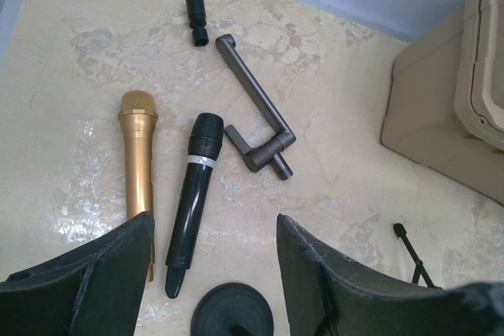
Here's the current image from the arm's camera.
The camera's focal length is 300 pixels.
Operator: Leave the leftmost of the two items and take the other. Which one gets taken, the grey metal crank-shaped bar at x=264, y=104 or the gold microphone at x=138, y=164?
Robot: the grey metal crank-shaped bar
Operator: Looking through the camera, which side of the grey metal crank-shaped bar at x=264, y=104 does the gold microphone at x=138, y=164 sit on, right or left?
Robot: left
